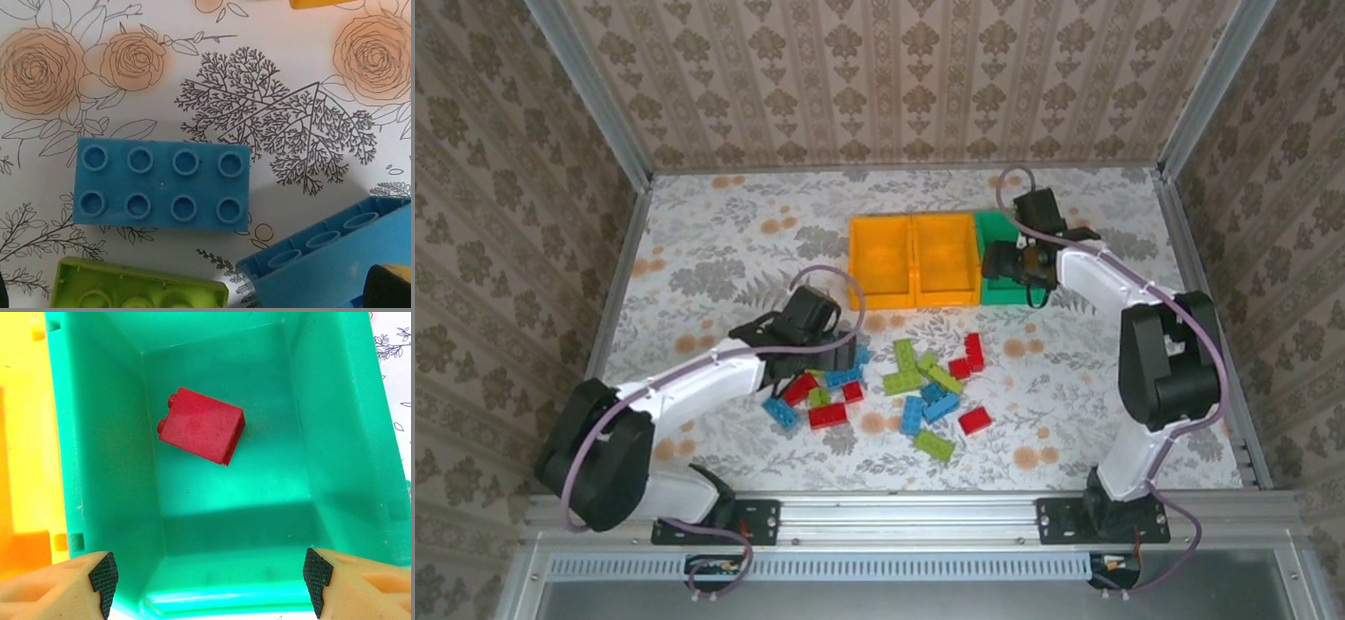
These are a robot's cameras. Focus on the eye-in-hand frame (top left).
The true width of the blue brick near <161, 181> is 3 cm.
The longest visible dimension of the blue brick near <161, 181> is 6 cm.
